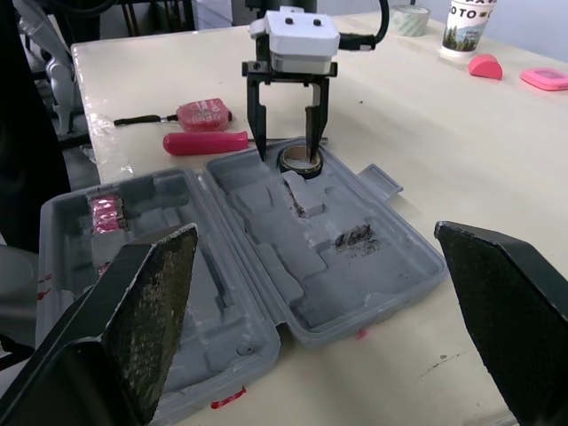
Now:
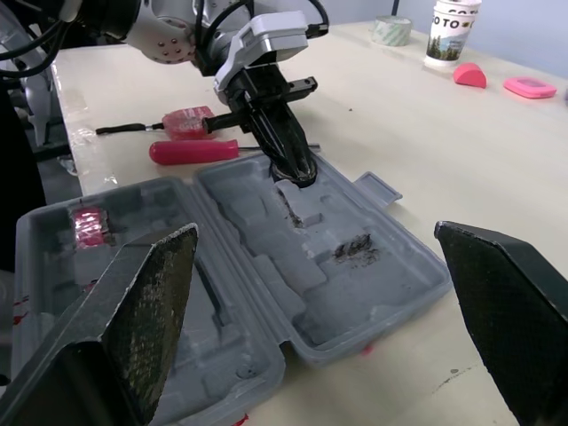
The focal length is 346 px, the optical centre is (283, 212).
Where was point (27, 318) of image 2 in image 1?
[50, 294]
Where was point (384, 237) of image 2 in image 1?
[385, 228]
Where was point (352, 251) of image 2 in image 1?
[352, 241]
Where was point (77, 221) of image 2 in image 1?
[95, 207]
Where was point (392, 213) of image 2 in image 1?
[393, 205]
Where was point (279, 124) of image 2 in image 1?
moved
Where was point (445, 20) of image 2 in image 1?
[462, 10]
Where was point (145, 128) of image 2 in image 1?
[160, 119]
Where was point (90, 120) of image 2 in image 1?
[108, 111]
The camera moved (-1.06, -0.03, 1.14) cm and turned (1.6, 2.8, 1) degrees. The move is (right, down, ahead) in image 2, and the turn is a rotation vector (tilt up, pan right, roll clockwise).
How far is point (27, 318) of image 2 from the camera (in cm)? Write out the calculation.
In image 1: (50, 294)
Lens distortion: small
Without the rotation = (50, 294) rotated by (-1.6, -2.8, -1) degrees = (24, 312)
Parallax in y = 312 - 318 = -6 px, too small to triangulate
Estimated depth ≈ 19.0 cm
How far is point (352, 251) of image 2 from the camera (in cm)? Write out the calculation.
In image 1: (352, 241)
Lens distortion: small
Without the rotation = (352, 241) rotated by (-1.6, -2.8, -1) degrees = (335, 249)
Parallax in x = 335 - 352 = -17 px
Pixels from centre = 335 - 283 = 52 px
Depth = (focal length · move right - pixels from centre · move ahead) / parallax = (346 · (-1.06) - 52 · 1.14) / (-17) = (-366.76 - 59.28) / (-17) = -426.04 / (-17) = 25.1 cm
